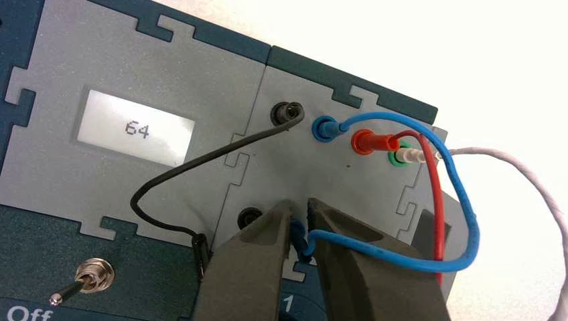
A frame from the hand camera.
> What's your best estimate of how long the white display is? Reply in plain English.
That's around 49 mm.
> Q: distance between the red plug located at [368, 142] and the white display located at [124, 126]? Reply in plain English.
I'd say 119 mm.
> Do you know how wide the white display is? Reply in plain English.
It measures about 25 mm.
> So how far away from us is the red plug in this picture? Reply in plain English.
Close to 145 mm.
